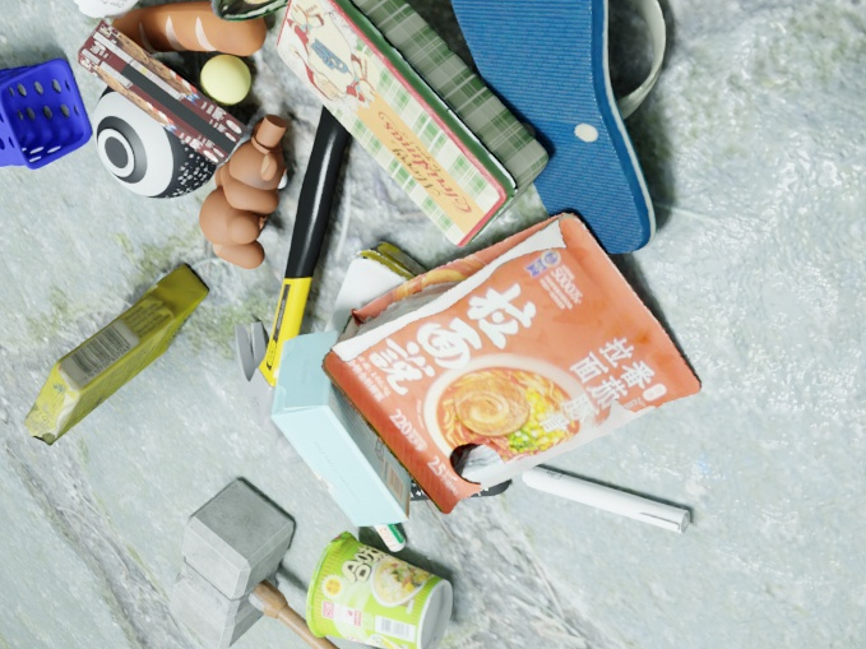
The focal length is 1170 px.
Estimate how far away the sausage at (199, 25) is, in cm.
93.2
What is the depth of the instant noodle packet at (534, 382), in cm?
84.8
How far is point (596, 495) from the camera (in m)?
0.877
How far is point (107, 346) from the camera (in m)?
1.060
